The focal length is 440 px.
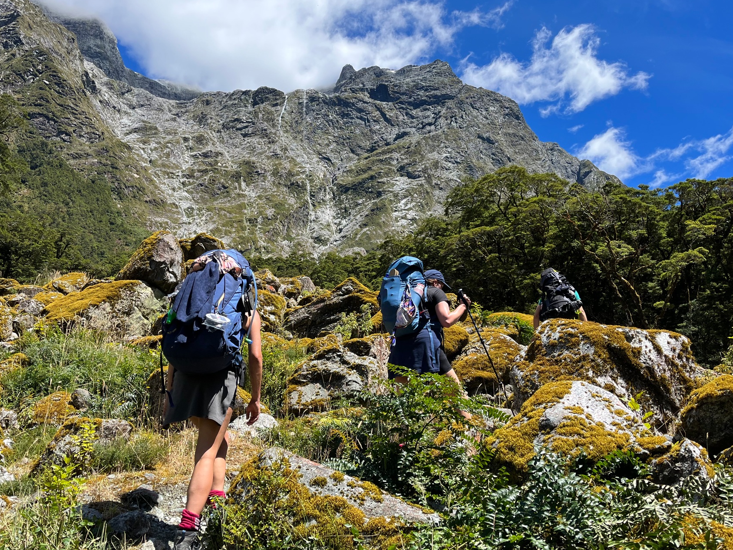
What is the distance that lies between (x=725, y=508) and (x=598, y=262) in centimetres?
2471

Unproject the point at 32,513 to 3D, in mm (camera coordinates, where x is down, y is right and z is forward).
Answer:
(1498, -2098, 2740)

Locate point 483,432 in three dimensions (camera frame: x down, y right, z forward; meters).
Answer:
(1.21, 0.90, 3.42)

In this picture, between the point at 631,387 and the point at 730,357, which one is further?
the point at 730,357

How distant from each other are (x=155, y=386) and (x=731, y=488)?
5443mm

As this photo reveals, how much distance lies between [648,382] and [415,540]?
3225 millimetres

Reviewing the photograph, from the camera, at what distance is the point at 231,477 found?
3741 mm

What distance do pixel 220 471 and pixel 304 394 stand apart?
285cm

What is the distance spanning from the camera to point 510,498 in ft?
7.56

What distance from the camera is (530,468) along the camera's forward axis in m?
2.54

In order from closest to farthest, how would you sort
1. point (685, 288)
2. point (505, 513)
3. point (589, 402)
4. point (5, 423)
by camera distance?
point (505, 513), point (589, 402), point (5, 423), point (685, 288)

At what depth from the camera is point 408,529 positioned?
95.7 inches

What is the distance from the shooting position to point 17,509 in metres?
2.93

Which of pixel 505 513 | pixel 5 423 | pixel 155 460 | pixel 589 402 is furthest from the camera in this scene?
pixel 5 423

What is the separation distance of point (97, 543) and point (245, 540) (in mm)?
1016

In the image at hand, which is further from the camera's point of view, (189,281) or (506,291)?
(506,291)

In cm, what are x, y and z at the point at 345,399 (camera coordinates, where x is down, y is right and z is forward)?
(140, -23, 498)

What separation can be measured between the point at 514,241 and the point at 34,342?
2643cm

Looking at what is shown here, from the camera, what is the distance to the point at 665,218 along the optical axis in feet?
81.8

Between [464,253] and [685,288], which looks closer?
[685,288]

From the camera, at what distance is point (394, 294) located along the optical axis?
178 inches

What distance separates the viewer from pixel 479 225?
32.3 meters

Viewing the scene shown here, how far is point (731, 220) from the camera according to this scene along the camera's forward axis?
884 inches
